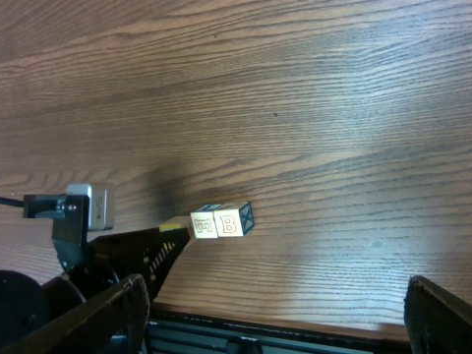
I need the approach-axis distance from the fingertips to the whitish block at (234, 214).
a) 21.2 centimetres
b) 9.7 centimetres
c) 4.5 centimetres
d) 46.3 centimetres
a) 21.2 centimetres
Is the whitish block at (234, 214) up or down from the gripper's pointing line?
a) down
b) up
a) down
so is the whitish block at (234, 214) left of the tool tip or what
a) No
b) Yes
b) Yes
